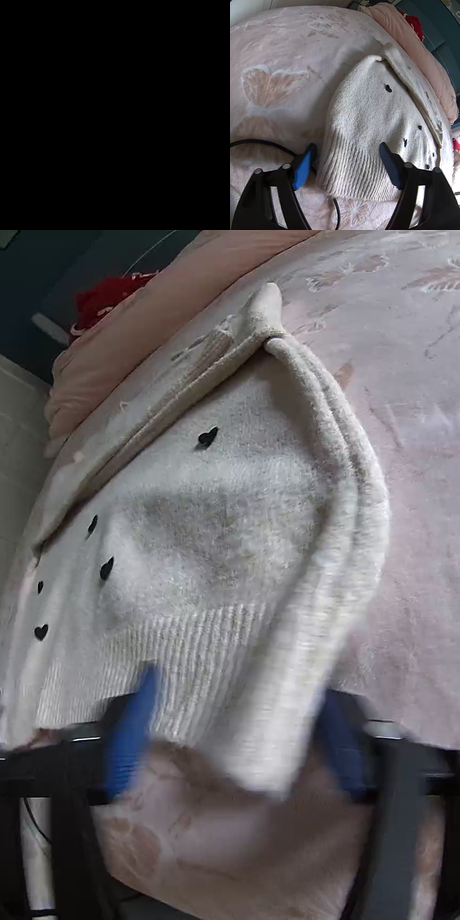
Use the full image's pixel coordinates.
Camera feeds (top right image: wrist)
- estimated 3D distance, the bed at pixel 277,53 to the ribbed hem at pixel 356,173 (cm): 19.5
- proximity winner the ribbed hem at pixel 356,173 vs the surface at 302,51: ribbed hem at pixel 356,173
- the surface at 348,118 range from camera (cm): 13.1
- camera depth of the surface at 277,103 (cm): 10.6
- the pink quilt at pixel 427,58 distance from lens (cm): 62.8
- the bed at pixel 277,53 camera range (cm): 12.0
